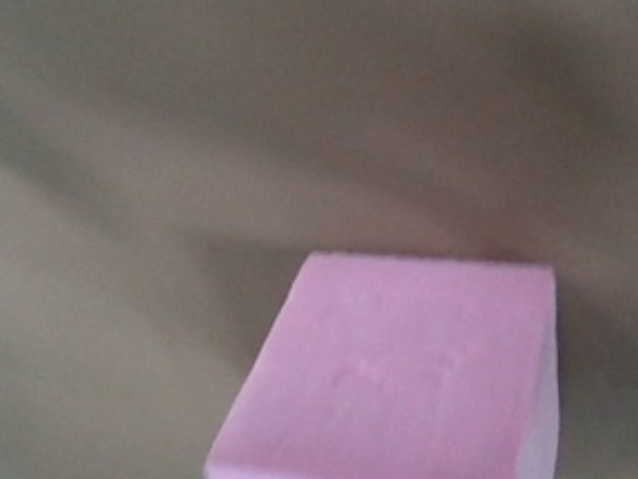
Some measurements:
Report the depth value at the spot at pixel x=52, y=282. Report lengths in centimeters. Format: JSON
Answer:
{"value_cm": 23.8}
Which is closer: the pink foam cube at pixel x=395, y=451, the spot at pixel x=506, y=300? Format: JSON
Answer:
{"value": "pink foam cube at pixel x=395, y=451"}
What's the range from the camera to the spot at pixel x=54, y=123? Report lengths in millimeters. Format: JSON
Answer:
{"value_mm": 194}
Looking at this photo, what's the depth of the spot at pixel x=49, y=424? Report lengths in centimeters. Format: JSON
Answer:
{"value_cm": 29.3}
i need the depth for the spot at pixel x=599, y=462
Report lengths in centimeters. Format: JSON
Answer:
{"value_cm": 20.9}
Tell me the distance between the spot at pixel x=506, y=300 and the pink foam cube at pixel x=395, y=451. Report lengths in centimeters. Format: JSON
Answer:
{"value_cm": 4.0}
